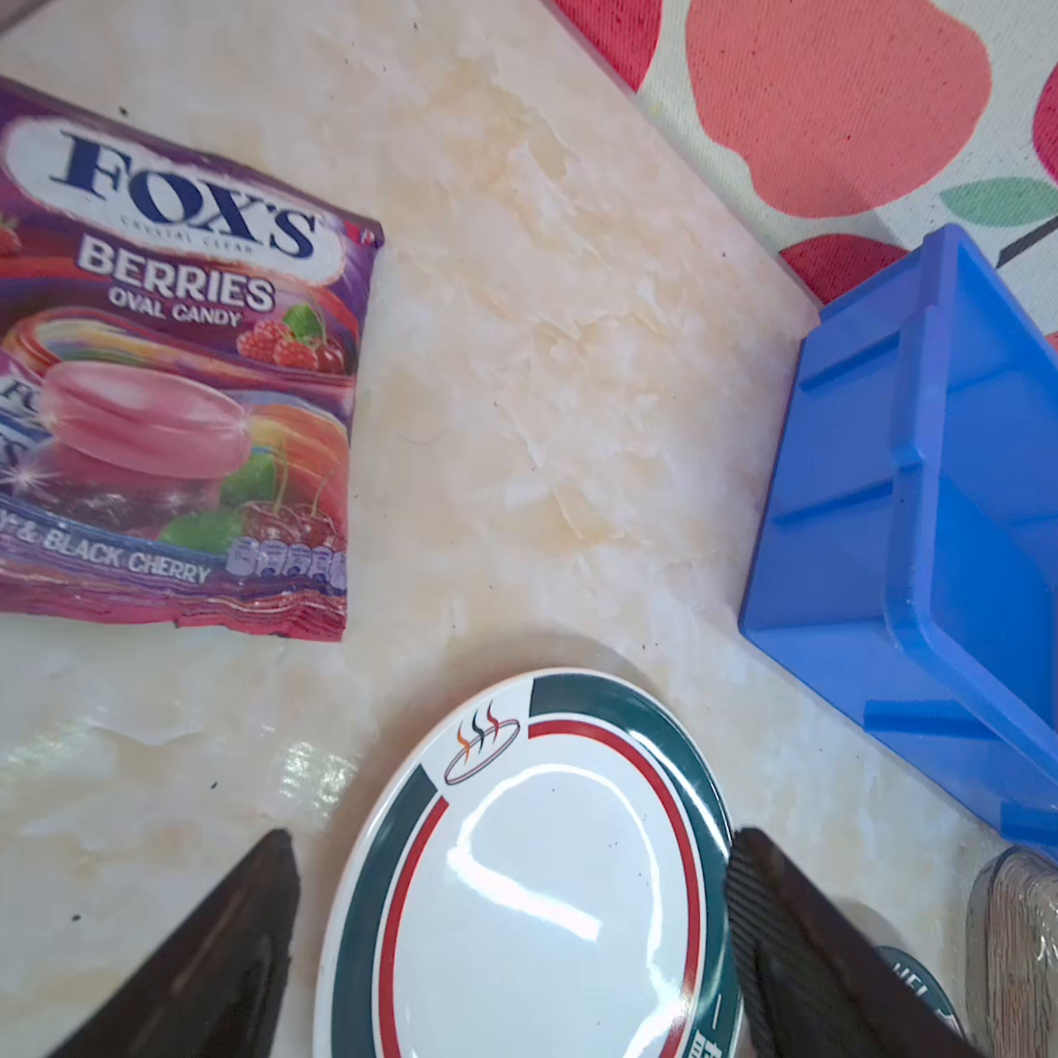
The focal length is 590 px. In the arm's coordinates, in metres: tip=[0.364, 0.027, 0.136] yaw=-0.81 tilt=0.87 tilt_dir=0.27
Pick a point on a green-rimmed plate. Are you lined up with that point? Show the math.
Green-rimmed plate: pixel (533, 915)
Spot straight below the gripper: (326, 772)
Gap right in the image ≈ 0.083 m
Gap up in the image ≈ -0.053 m
Image right, in the arm's axes = (cos(yaw), sin(yaw)) = (cos(-0.81), sin(-0.81)) = (0.689, -0.724)
Image up, in the arm's axes = (-sin(yaw), cos(yaw)) = (0.724, 0.689)
Move = gap right * image right + gap up * image up = 0.083 * (0.689, -0.724) + (-0.053) * (0.724, 0.689) = (0.019, -0.097) m
New position = tip + move = (0.364, 0.027) + (0.019, -0.097) = (0.383, -0.070) m
Distance to move = sqrt(0.019^2 + (-0.097)^2) = 0.099 m
Lined up (within 0.02 m)? 0.099 >= 0.02, so no
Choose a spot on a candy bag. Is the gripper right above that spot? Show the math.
Candy bag: pixel (121, 367)
Spot straight below the gripper: (326, 772)
Gap right in the image ≈ -0.073 m
Gap up in the image ≈ 0.110 m
Image right, in the arm's axes = (cos(yaw), sin(yaw)) = (cos(-0.81), sin(-0.81)) = (0.689, -0.724)
Image up, in the arm's axes = (-sin(yaw), cos(yaw)) = (0.724, 0.689)
Move = gap right * image right + gap up * image up = -0.073 * (0.689, -0.724) + 0.110 * (0.724, 0.689) = (0.029, 0.129) m
New position = tip + move = (0.364, 0.027) + (0.029, 0.129) = (0.393, 0.156) m
Distance to move = sqrt(0.029^2 + 0.129^2) = 0.132 m
Lined up (within 0.02 m)? 0.132 >= 0.02, so no
